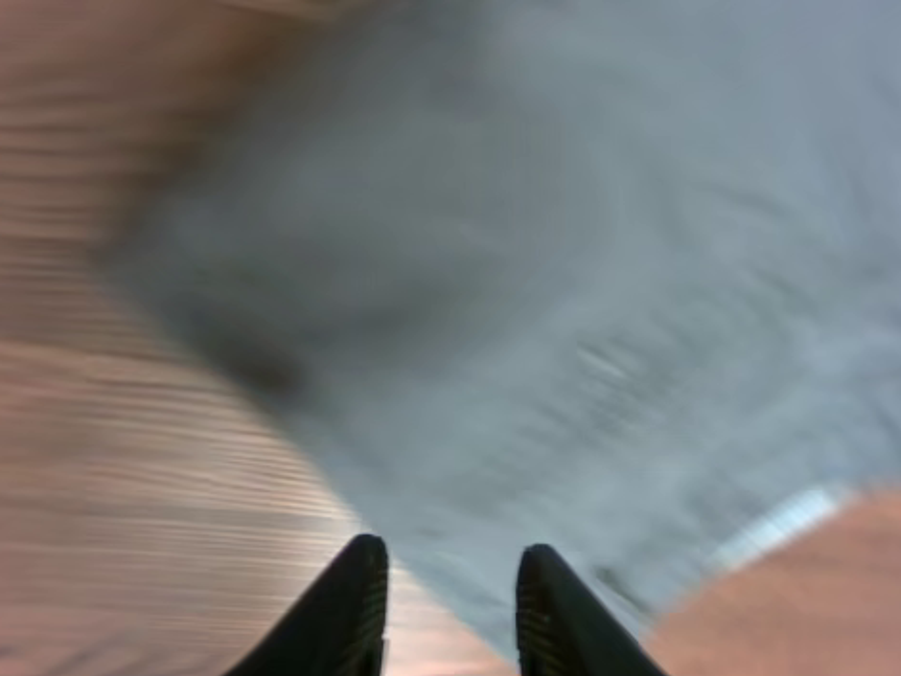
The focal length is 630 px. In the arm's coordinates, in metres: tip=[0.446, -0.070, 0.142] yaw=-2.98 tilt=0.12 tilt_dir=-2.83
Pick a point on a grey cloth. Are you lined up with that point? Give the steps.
Grey cloth: pixel (610, 257)
Going straight down, the gripper lands at: (408, 268)
Gap right in the image ≈ 0.076 m
Gap up in the image ≈ 0.003 m
Image right, in the arm's axes = (cos(yaw), sin(yaw)) = (cos(-2.98), sin(-2.98)) = (-0.987, -0.161)
Image up, in the arm's axes = (-sin(yaw), cos(yaw)) = (0.161, -0.987)
Move = gap right × image right + gap up × image up = 0.076 × (-0.987, -0.161) + 0.003 × (0.161, -0.987) = (-0.075, -0.015) m
New position = tip + move = (0.446, -0.070) + (-0.075, -0.015) = (0.371, -0.085) m
Distance to move = √((-0.075)² + (-0.015)²) = 0.076 m
Lined up (within 0.02 m)? 0.076 ≥ 0.02, so no
